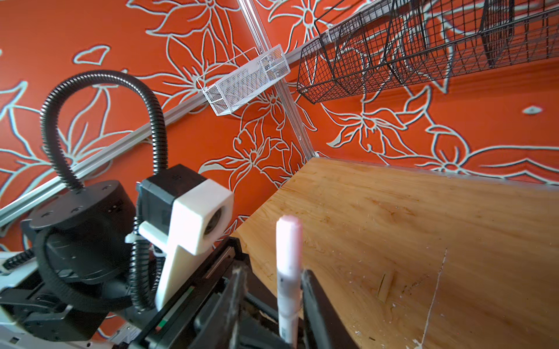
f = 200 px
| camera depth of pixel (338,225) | 51.8 cm. |
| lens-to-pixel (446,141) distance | 47.1 cm. |
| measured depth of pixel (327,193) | 63.7 cm. |
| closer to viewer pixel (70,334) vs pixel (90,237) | Pixel (90,237). |
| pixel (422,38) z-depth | 38.6 cm. |
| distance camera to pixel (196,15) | 61.9 cm. |
